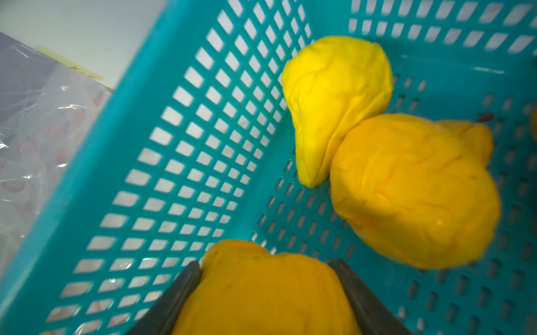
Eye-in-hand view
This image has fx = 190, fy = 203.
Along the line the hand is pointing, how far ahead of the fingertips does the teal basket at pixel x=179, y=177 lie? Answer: The teal basket at pixel x=179, y=177: 1.1 in.
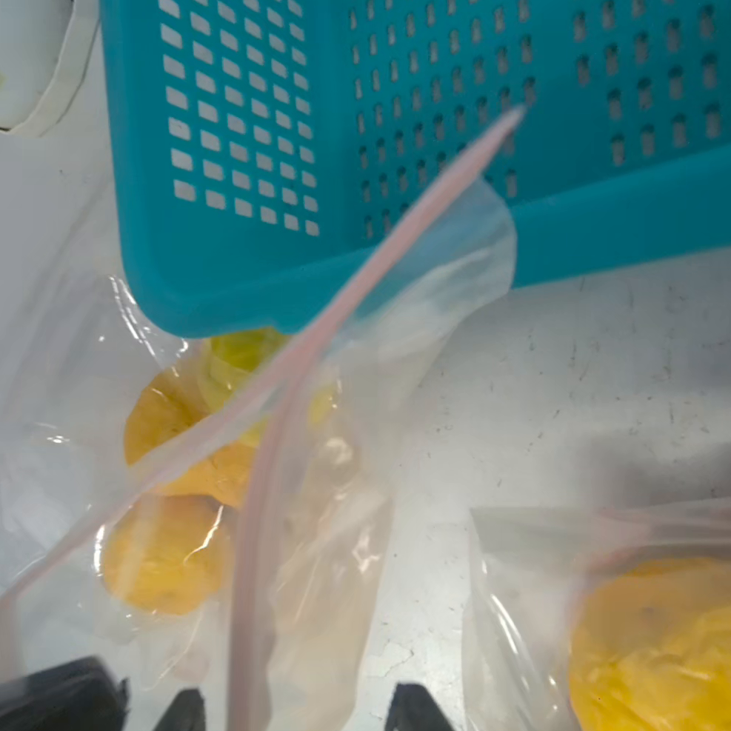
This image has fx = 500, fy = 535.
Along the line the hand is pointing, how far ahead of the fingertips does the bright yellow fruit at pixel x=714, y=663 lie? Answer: The bright yellow fruit at pixel x=714, y=663: 1.2 in.
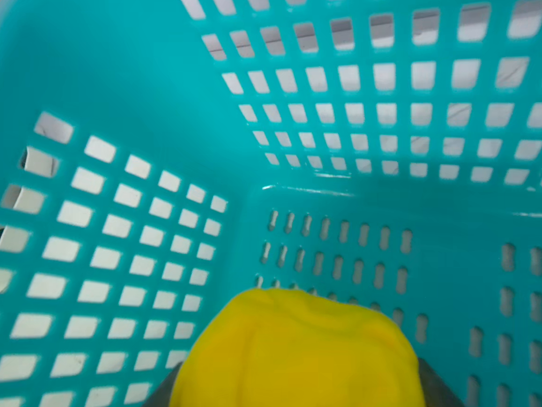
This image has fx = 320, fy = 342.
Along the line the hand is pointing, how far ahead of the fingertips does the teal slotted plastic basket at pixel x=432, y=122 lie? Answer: The teal slotted plastic basket at pixel x=432, y=122: 1.7 in.
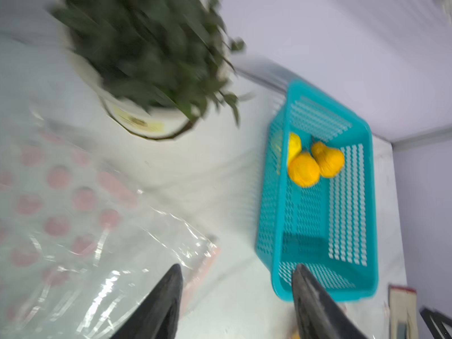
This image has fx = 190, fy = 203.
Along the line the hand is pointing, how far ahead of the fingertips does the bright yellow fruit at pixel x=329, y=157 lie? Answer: The bright yellow fruit at pixel x=329, y=157: 13.6 in.
